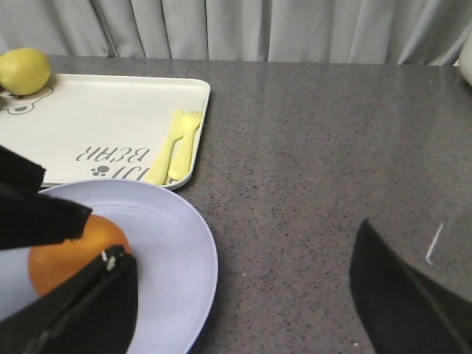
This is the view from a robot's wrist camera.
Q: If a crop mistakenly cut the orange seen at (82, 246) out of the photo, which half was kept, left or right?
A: right
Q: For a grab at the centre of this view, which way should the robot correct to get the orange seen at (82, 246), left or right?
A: left
